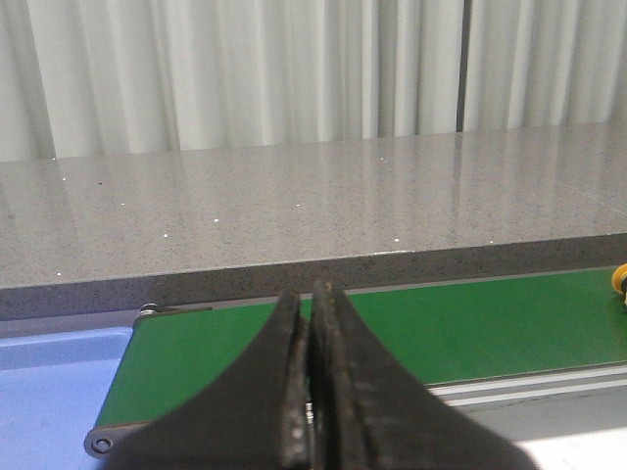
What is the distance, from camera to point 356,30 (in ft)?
3.65

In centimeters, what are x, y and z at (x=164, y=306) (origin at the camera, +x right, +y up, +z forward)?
(-16.6, -10.4, 53.4)

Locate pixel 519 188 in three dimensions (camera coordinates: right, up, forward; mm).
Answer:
(324, 39, 762)

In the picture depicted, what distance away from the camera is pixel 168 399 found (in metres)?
0.39

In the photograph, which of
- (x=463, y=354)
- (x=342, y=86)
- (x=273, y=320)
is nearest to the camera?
(x=273, y=320)

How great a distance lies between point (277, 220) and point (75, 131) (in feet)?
2.22

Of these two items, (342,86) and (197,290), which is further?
(342,86)

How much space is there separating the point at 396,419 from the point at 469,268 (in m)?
0.54

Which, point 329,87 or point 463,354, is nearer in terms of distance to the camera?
point 463,354

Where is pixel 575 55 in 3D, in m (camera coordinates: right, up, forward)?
(0.629, 0.381, 1.168)

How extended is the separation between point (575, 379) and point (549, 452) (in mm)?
67

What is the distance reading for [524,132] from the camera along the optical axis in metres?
1.17

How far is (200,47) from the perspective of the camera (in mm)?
1061

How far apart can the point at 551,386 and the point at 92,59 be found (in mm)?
1070

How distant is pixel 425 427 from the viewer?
6.3cm

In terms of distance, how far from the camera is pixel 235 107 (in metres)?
1.14

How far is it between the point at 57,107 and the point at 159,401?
0.91m

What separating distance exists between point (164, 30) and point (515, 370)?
97.6 cm

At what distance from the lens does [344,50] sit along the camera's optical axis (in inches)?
44.33

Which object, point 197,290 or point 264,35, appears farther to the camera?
point 264,35

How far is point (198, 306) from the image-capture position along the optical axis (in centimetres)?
54.7

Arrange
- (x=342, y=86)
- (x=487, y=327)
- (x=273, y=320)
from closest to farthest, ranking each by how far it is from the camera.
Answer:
(x=273, y=320) → (x=487, y=327) → (x=342, y=86)

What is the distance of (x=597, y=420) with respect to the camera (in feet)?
1.42
